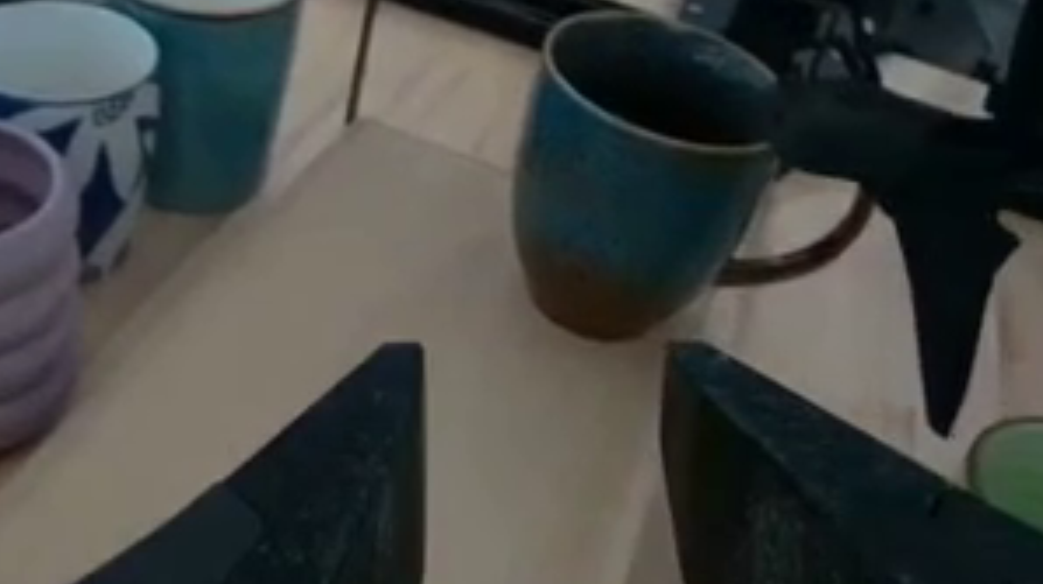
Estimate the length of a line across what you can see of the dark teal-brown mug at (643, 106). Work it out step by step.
Real span ≈ 12.0 cm
Edges: (607, 10), (712, 285)
Apparent span = √((712 − 607)² + (285 − 10)²) = 294 px
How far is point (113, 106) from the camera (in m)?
0.446
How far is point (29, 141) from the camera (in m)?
0.409
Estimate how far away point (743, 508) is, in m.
0.083
